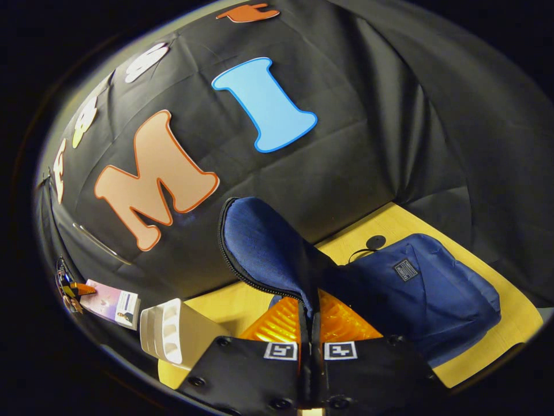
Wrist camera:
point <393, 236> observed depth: 38.8 cm
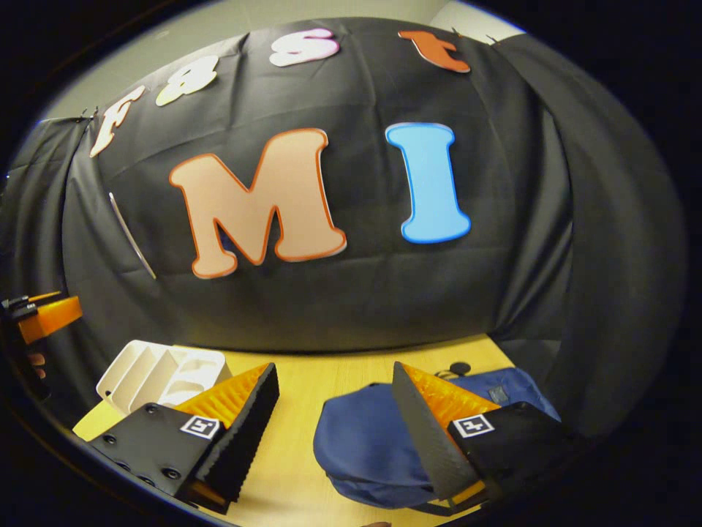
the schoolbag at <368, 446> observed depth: 24.8 cm
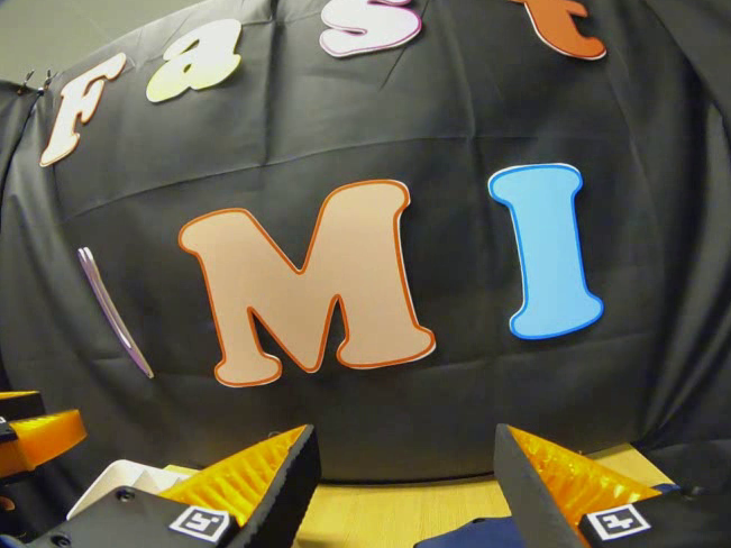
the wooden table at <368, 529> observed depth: 47.1 cm
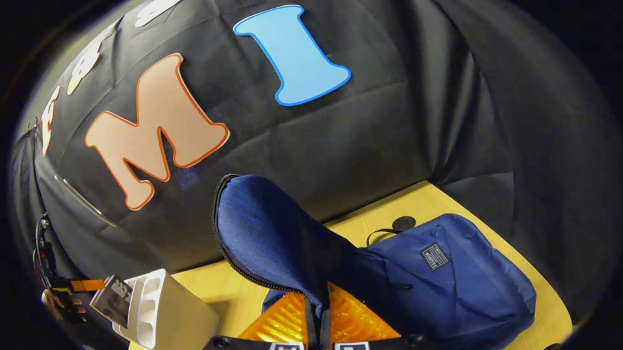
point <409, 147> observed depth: 44.2 cm
